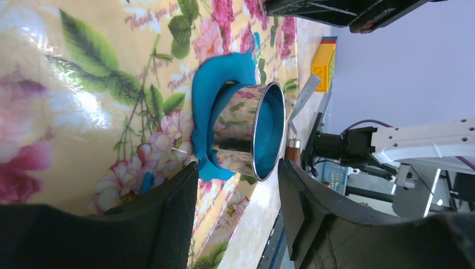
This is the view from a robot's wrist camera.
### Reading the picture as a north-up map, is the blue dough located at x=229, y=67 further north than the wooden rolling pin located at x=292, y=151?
yes

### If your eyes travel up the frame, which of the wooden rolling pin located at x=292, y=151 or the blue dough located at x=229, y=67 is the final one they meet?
the blue dough

